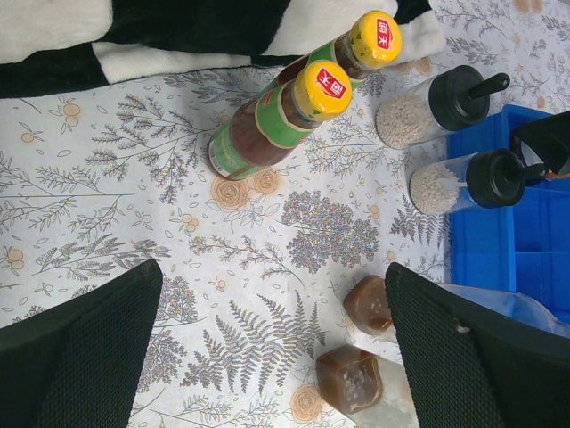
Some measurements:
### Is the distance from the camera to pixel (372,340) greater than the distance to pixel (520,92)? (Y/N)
N

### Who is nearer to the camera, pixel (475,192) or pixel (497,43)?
pixel (475,192)

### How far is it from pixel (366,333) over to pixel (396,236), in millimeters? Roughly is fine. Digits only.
122

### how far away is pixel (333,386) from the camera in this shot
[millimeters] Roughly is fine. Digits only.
379

